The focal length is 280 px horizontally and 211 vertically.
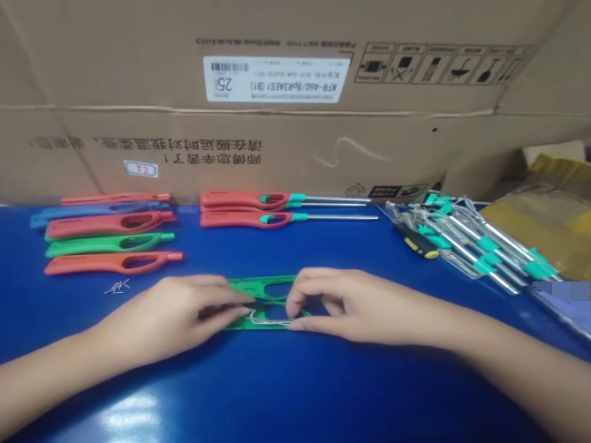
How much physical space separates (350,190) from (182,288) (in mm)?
348

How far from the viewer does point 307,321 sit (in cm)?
25.0

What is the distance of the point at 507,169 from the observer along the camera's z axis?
0.516 meters

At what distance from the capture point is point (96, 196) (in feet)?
1.252

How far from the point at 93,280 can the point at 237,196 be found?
0.238 meters

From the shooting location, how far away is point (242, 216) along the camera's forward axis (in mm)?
404

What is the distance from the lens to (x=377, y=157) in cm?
43.1

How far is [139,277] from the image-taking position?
29.8 centimetres

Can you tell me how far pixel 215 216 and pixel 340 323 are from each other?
0.835ft

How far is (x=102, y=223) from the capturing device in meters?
0.330

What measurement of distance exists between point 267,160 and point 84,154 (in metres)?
0.237

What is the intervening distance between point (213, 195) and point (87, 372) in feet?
1.033

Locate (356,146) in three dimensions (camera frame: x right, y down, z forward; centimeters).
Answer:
(7.5, -12.6, 41.0)

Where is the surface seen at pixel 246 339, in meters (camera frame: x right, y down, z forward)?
(-0.045, 0.144, 0.241)

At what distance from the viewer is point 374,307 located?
222 mm

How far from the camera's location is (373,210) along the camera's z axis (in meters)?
0.492

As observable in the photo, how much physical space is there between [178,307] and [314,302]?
14.4 centimetres

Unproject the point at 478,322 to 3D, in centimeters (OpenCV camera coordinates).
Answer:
(13.1, 9.9, 21.8)
